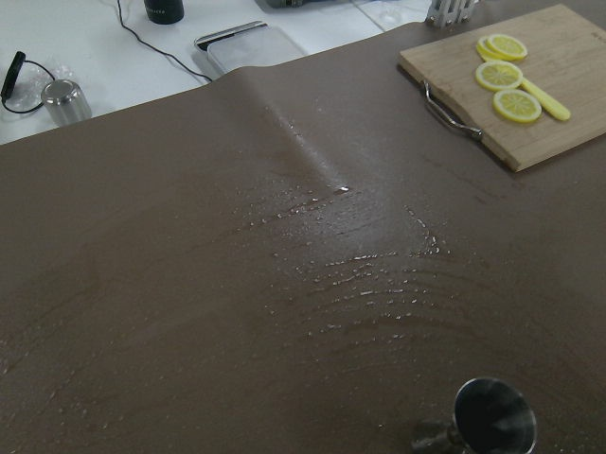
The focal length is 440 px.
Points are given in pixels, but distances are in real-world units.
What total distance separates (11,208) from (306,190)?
31.1cm

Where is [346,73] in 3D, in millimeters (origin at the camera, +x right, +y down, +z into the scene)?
(58, -214, 604)

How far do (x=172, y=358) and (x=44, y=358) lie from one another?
0.109m

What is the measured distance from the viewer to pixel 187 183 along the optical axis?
48.7 cm

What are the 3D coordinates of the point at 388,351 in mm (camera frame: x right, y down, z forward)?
(75, 107, 388)

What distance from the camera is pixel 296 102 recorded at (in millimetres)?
566

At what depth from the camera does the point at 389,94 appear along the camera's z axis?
22.95 inches

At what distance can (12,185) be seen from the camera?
0.476m

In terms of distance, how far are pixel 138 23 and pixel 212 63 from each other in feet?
0.759

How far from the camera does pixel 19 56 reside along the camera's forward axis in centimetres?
67.1

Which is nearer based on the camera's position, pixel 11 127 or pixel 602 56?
pixel 602 56

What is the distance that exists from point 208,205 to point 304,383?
0.211m

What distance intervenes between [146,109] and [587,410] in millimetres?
560

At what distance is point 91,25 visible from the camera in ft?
2.739

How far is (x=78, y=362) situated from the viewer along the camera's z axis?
373 mm

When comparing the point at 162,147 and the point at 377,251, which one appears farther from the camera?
the point at 162,147

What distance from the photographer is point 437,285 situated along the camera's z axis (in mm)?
426

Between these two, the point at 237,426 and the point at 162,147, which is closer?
the point at 237,426

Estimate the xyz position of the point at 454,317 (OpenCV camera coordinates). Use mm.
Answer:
(139, 82, 408)

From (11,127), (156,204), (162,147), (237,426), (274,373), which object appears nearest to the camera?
(237,426)

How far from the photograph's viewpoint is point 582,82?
58.6 centimetres

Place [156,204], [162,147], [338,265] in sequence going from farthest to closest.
1. [162,147]
2. [156,204]
3. [338,265]

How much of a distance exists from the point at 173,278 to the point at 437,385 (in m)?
0.257
